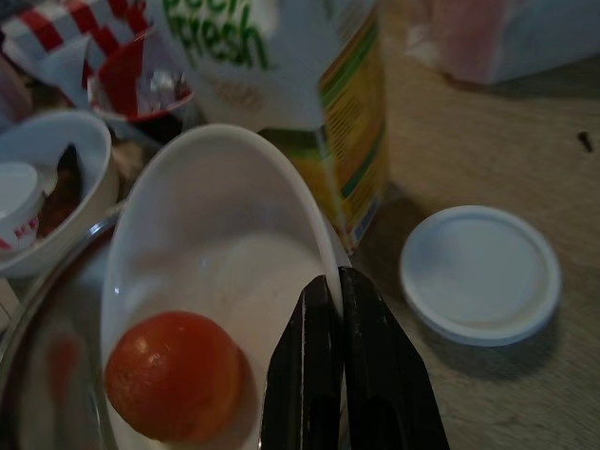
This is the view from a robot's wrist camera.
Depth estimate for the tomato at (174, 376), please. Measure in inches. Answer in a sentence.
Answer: The estimated depth of the tomato at (174, 376) from the camera is 5.5 inches.
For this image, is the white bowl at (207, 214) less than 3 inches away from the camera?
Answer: no
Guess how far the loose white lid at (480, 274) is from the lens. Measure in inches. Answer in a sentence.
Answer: The depth of the loose white lid at (480, 274) is 7.3 inches.
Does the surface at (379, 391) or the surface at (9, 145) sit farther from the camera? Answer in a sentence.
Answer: Of the two, the surface at (379, 391) and the surface at (9, 145), the farther is the surface at (9, 145).
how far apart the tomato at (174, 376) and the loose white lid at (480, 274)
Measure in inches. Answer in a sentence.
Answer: Between the tomato at (174, 376) and the loose white lid at (480, 274), the distance is 5.7 inches.
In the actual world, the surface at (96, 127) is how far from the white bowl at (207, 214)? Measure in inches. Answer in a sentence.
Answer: In the real scene, the surface at (96, 127) and the white bowl at (207, 214) are separated by 8.2 inches, point to point.
